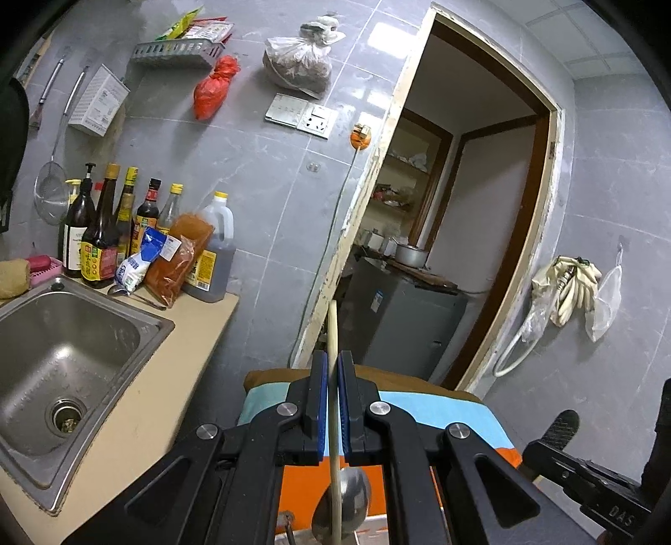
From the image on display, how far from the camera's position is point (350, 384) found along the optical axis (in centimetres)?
9.4

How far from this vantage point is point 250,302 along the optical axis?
2.222 ft

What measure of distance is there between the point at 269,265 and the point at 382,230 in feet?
5.197

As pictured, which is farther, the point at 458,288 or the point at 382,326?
the point at 458,288

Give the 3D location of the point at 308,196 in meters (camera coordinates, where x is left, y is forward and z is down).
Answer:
(0.058, 0.613, -0.239)

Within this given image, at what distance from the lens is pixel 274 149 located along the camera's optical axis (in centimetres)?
55.8

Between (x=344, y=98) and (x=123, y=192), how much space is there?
2.054ft

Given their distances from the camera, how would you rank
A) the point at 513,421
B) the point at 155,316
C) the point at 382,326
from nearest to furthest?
the point at 155,316, the point at 513,421, the point at 382,326

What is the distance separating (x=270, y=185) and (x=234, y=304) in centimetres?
30.8

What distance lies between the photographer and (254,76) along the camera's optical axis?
0.475 m

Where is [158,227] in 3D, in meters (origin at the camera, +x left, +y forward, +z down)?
(0.433, 0.526, -0.163)

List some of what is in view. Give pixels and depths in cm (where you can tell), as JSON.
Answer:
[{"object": "big oil jug", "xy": [214, 251], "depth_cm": 52.4}, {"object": "spoon bowl", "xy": [344, 499], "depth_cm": 10.5}, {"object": "steel sink", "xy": [63, 356]}, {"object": "striped cloth", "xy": [453, 411], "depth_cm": 44.4}, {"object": "pale chopstick", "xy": [333, 335], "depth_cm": 12.8}, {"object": "beige counter", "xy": [167, 402], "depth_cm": 26.3}]

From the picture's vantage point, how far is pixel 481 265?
49.31 inches

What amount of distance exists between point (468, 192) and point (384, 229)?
771 mm

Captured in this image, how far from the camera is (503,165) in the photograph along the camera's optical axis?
1164mm

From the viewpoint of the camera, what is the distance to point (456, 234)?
1.550 m

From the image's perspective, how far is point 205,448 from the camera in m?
0.058

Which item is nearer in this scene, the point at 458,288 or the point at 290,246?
the point at 290,246
